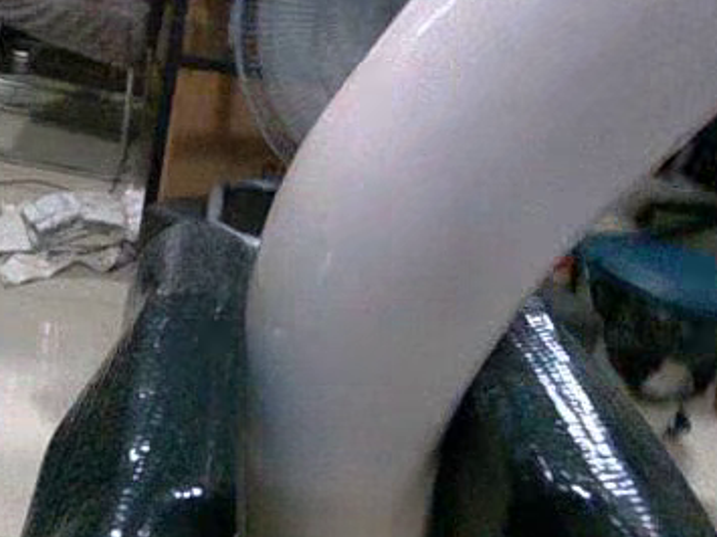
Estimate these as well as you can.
Which sits further from the lens, pixel x=97, y=212 or pixel x=439, y=435? Format: JSON
Answer:
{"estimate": "pixel x=97, y=212"}
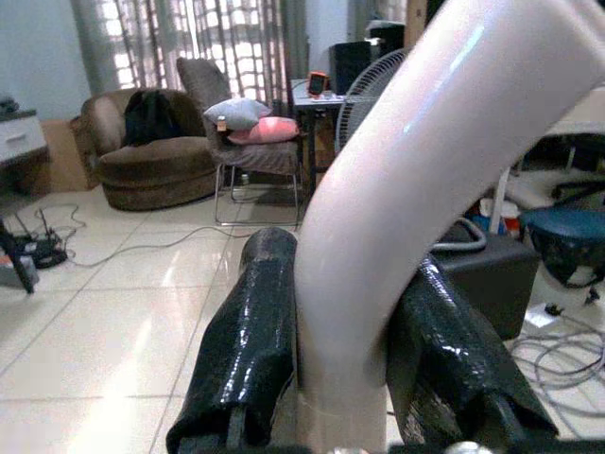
Which sits further from the lens, pixel x=381, y=314 or pixel x=583, y=246? Format: JSON
Answer:
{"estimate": "pixel x=583, y=246"}
